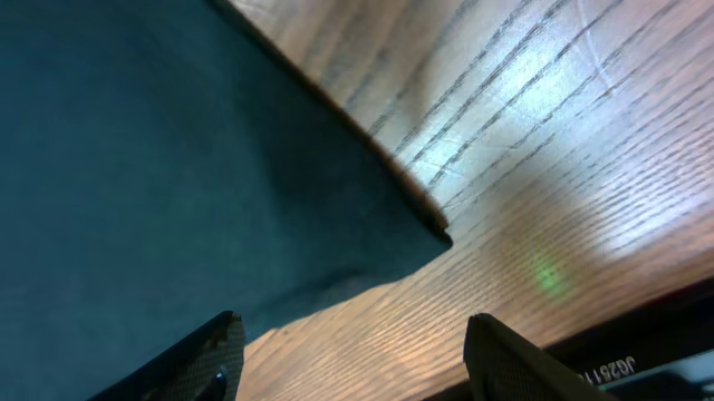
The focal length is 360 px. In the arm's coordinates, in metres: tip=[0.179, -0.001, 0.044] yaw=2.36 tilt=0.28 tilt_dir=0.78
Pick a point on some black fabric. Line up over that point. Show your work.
Black fabric: pixel (202, 201)
Spot straight below the gripper: (354, 197)
Offset right in the picture ~ -0.059 m
Offset up in the picture ~ -0.003 m
Picture right, in the arm's axes = (cos(yaw), sin(yaw)) = (cos(2.36), sin(2.36)) = (-0.710, 0.704)
Picture up, in the arm's axes = (-sin(yaw), cos(yaw)) = (-0.704, -0.710)
Move = offset right * picture right + offset up * picture up = -0.059 * (-0.710, 0.704) + (-0.003) * (-0.704, -0.710) = (0.044, -0.039) m
New position = tip + move = (0.179, -0.001) + (0.044, -0.039) = (0.223, -0.040) m
Distance to move = sqrt(0.044**2 + (-0.039)**2) = 0.059 m
Lined up to begin with (within 0.02 m)? 0.059 >= 0.02, so no
